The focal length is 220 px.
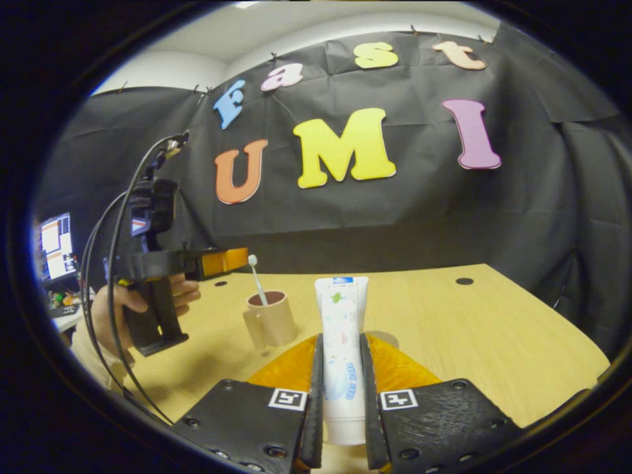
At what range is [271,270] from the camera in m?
0.795

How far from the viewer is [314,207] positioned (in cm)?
72.9

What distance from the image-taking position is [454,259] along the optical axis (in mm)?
562

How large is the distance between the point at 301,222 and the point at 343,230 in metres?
0.158

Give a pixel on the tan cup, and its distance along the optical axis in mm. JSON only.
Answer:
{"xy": [270, 319], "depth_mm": 314}

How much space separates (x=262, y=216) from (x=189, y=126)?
112.5 cm

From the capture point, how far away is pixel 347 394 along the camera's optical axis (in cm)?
7.8

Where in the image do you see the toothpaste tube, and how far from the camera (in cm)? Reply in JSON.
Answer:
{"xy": [341, 342], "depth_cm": 11.4}

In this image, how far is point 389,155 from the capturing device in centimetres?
62.1

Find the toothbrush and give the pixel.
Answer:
[258,279]

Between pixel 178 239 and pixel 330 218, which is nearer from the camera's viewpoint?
pixel 330 218

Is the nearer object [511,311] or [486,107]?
[511,311]

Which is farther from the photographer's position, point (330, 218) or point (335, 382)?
point (330, 218)

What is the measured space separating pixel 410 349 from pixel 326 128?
2.713 ft

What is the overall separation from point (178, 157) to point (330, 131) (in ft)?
3.471

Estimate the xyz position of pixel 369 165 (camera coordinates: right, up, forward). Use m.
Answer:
(0.172, 0.273, 0.653)

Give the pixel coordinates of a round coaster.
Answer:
(386, 338)

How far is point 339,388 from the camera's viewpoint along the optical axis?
83 mm

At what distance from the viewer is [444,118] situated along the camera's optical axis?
500mm

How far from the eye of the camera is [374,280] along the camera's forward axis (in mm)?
584

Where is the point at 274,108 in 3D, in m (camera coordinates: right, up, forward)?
(-0.225, 0.693, 0.825)
